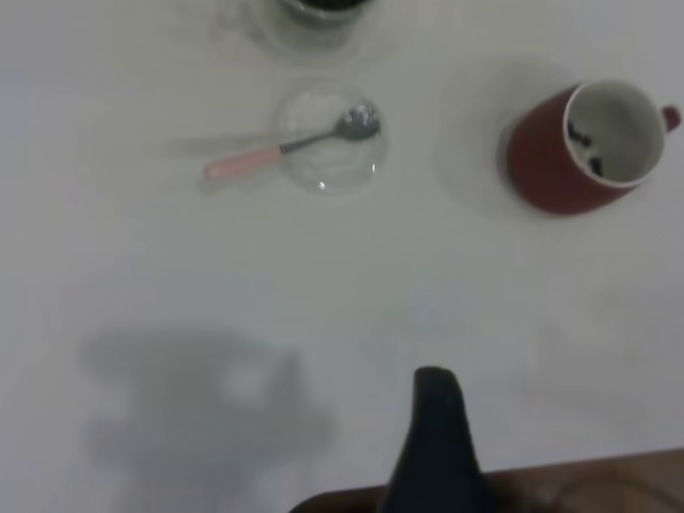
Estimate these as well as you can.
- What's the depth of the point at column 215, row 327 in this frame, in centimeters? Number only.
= 46.4
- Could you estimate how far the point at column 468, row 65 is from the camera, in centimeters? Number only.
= 52.8
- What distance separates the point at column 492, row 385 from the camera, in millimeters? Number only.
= 499
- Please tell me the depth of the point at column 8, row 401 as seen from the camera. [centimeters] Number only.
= 43.3
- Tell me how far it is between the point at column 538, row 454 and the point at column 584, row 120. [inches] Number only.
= 10.1
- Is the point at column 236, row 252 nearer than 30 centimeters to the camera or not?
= No
